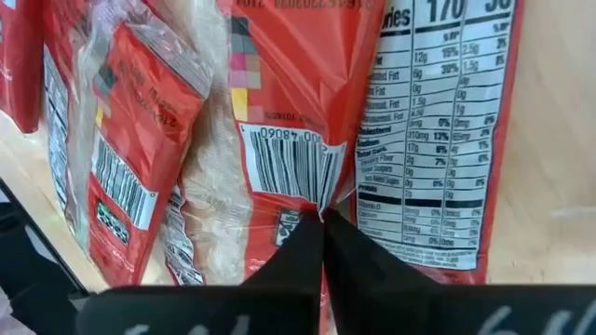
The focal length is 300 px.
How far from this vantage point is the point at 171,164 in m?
0.112

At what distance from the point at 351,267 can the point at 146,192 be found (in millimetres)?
90

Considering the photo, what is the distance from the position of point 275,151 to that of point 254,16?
3.9cm

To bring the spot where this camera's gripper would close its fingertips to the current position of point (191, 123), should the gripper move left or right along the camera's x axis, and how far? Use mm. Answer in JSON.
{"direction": "left", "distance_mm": 47}

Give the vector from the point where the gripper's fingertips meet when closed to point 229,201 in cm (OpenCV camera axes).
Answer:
(-3.7, -0.5, 1.2)

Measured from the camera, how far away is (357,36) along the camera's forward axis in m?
0.076

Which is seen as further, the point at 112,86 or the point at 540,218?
the point at 112,86

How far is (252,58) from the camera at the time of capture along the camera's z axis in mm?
85

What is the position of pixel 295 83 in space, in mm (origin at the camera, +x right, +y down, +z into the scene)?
(0, -24, 84)

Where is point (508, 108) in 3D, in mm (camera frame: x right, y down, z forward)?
(53, -15, 74)

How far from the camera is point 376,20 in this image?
0.245 ft

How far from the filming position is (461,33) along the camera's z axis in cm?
7.1

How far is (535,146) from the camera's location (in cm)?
7.7

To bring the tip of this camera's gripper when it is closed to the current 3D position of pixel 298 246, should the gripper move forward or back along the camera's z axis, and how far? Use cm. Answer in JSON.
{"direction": "back", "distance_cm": 3.5}

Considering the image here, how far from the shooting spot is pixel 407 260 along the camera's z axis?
0.100m

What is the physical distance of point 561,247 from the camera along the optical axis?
85 millimetres

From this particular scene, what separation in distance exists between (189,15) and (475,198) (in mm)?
104

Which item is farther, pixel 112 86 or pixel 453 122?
pixel 112 86

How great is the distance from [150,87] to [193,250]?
0.077m

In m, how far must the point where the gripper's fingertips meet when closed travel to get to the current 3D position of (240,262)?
0.045

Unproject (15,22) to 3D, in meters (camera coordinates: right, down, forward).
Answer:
(-0.117, -0.061, 0.124)

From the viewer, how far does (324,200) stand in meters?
0.097

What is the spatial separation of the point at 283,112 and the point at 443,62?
4.4 centimetres
